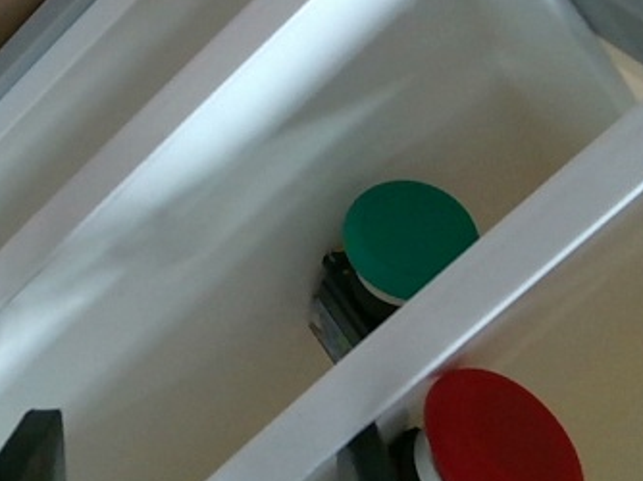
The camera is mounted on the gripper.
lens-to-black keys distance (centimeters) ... no black keys in this image
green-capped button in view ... 1
